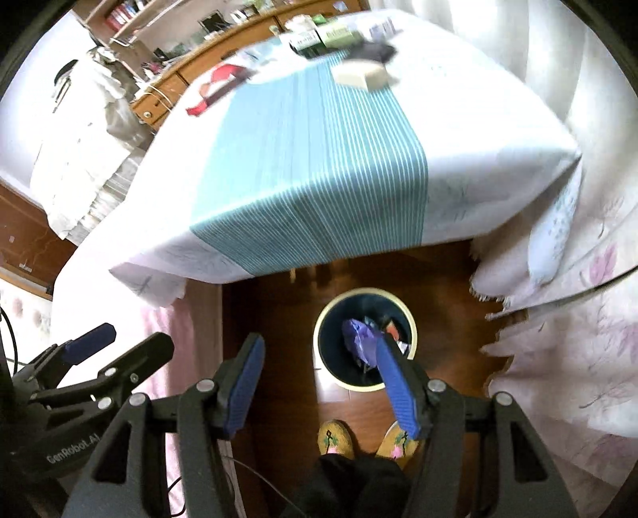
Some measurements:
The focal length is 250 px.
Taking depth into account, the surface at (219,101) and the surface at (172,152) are 12.5 centimeters apart.
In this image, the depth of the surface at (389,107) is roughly 19.1 centimeters.
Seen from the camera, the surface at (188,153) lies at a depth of 29.3 centimeters.
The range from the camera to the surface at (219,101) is 33.3 centimeters.
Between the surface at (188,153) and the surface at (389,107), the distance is 28.2 centimeters.
